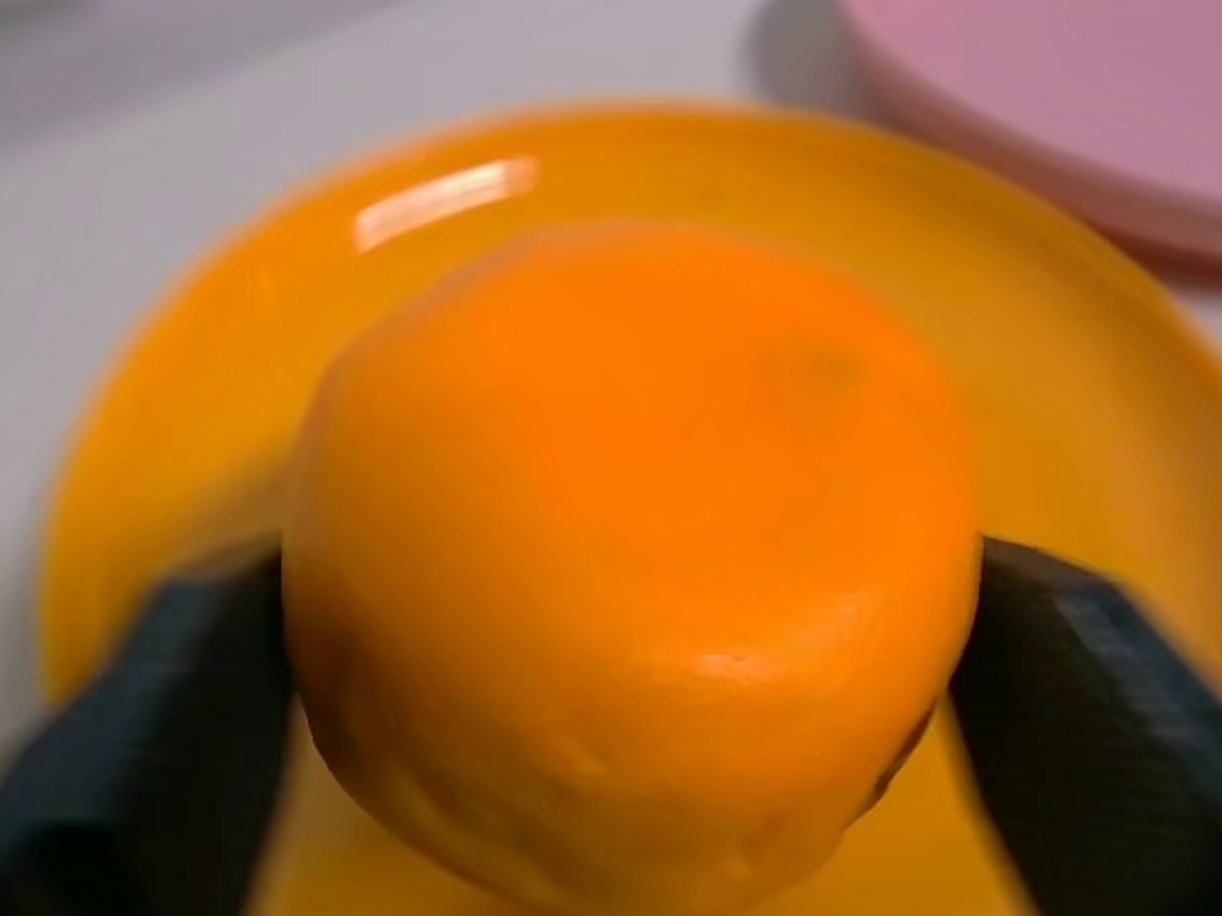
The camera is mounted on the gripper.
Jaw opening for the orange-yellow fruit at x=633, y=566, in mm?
My estimate is 60 millimeters.
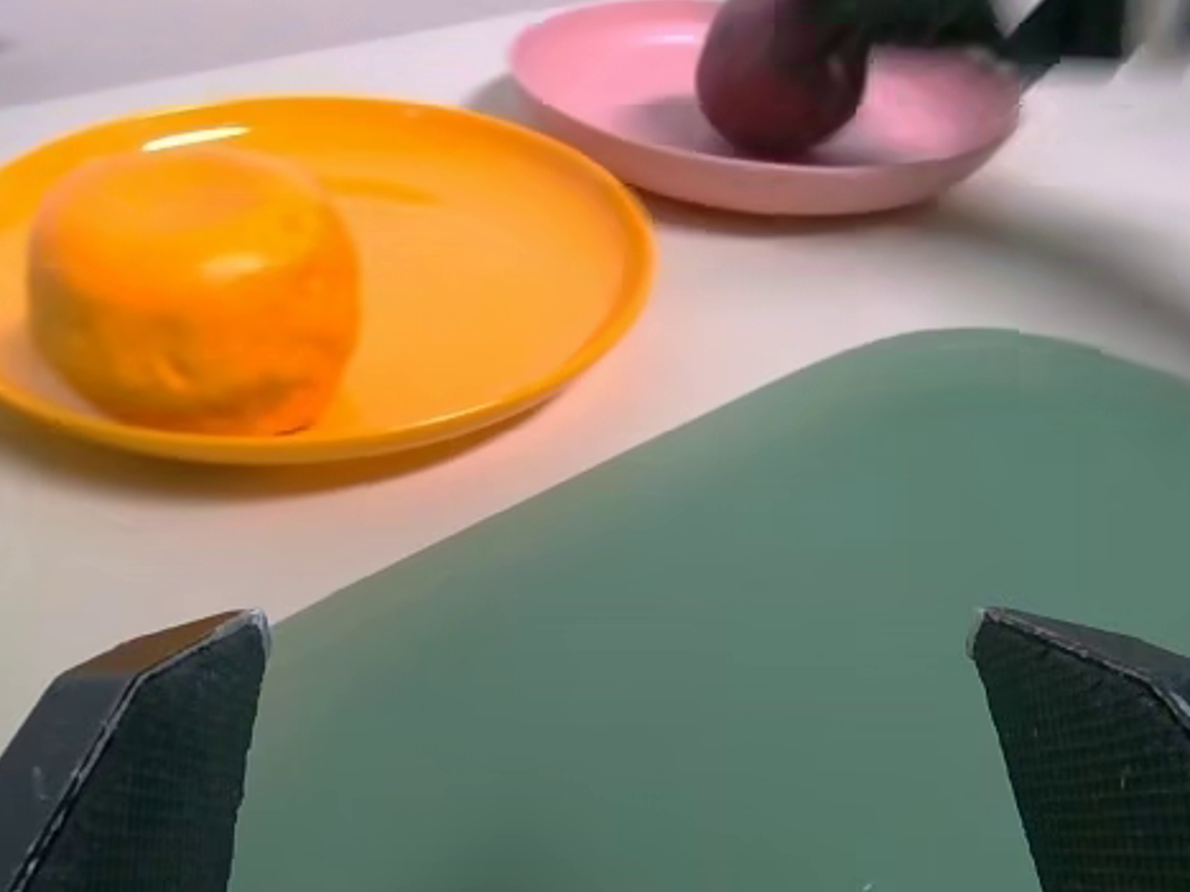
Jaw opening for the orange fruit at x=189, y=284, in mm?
My estimate is 71 millimeters.
